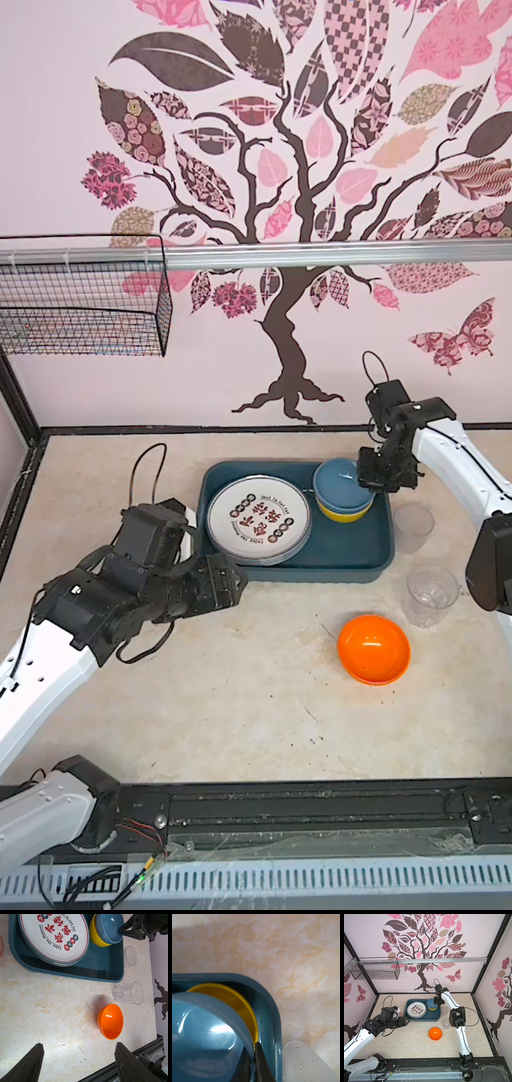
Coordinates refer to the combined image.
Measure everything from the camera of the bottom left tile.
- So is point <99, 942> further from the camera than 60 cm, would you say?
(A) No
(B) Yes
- A
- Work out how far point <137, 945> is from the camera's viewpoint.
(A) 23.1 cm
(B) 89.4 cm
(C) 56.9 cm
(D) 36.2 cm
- C
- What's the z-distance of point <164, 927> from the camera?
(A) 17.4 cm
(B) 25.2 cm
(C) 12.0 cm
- B
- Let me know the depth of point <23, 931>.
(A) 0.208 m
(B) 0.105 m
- A
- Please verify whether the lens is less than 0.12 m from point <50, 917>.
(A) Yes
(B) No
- B
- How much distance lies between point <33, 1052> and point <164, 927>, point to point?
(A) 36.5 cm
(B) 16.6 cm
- A
